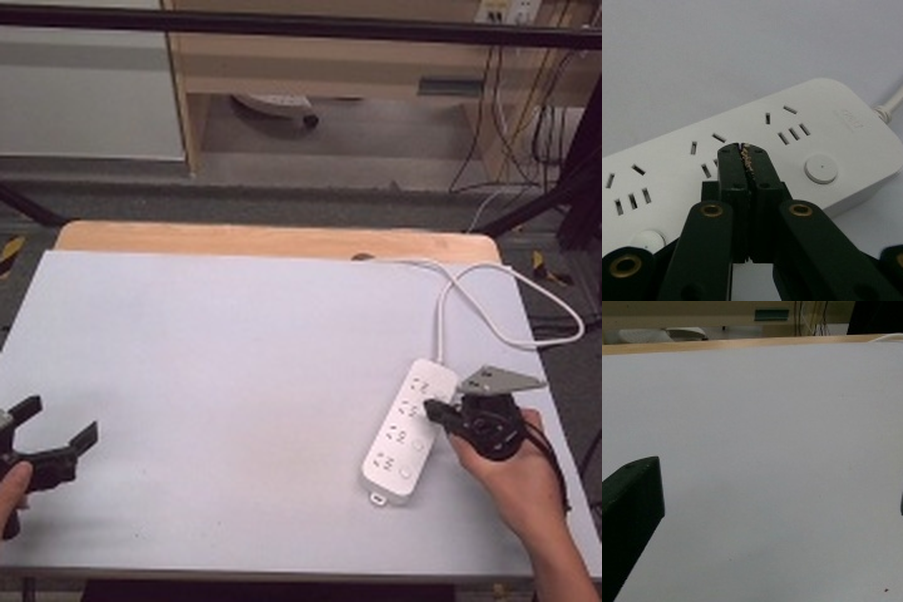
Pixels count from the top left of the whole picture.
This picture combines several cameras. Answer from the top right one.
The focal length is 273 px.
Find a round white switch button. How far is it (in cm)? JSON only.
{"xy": [819, 170], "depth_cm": 12.2}
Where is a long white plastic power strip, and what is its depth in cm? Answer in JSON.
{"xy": [690, 188], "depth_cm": 12.0}
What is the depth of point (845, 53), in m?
0.207
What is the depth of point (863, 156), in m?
0.126
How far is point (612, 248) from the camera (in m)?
0.107
